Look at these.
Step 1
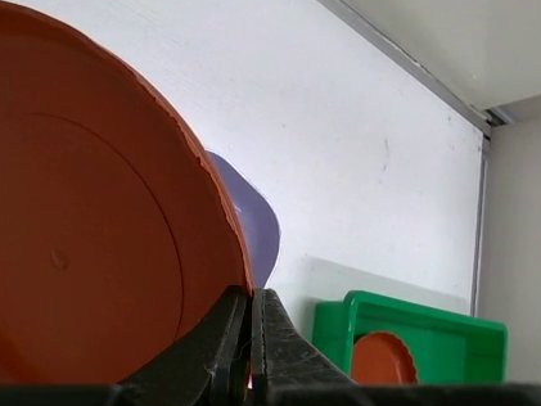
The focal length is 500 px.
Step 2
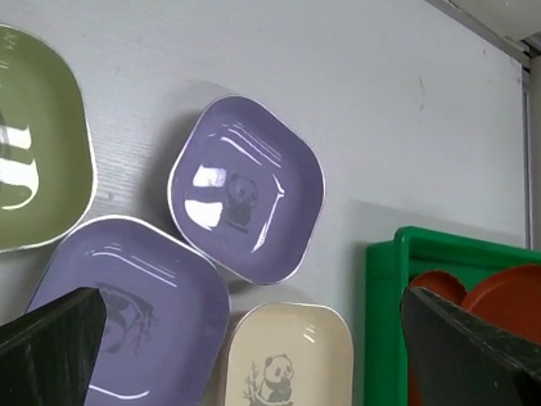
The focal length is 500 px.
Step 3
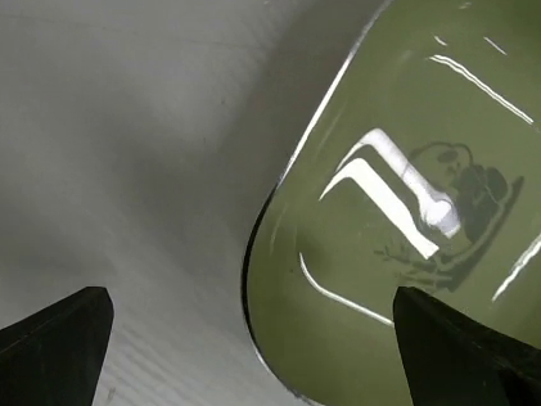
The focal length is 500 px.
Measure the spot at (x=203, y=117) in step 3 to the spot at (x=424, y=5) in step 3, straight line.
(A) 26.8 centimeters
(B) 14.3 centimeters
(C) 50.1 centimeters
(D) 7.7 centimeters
D
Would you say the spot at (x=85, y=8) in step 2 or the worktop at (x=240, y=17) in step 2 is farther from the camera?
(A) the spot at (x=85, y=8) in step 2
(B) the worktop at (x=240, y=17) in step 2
B
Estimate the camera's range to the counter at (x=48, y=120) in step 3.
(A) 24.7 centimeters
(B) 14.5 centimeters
B
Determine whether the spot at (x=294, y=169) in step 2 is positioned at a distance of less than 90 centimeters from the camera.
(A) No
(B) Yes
B
